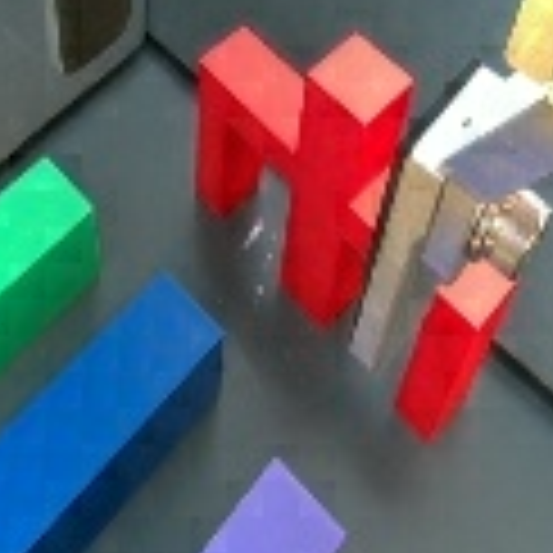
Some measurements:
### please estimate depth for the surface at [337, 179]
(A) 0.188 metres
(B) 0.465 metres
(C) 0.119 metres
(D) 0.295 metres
(D)

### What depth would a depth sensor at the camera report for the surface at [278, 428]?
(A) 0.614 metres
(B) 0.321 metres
(B)

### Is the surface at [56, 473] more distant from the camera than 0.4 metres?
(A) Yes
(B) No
(B)

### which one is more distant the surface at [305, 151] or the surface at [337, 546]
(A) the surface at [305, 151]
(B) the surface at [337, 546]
(A)

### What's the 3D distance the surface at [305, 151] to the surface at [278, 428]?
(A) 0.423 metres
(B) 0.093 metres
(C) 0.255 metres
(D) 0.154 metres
(B)

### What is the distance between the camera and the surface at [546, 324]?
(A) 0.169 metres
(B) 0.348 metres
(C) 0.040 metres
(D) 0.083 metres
(B)

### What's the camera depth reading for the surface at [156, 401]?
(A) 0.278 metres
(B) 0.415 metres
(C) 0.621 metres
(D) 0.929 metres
(A)

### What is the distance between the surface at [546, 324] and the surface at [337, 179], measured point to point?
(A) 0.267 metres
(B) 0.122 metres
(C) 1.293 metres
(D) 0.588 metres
(B)

